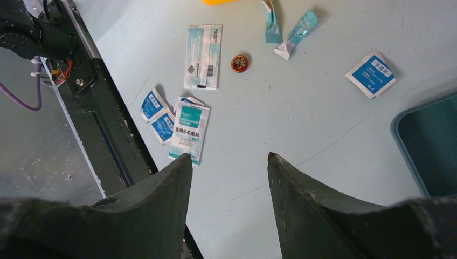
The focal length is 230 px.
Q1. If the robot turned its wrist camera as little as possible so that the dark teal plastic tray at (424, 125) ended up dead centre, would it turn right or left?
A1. Right.

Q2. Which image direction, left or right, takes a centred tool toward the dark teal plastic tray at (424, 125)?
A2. Right.

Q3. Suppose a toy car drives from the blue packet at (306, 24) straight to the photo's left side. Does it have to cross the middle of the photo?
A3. Yes.

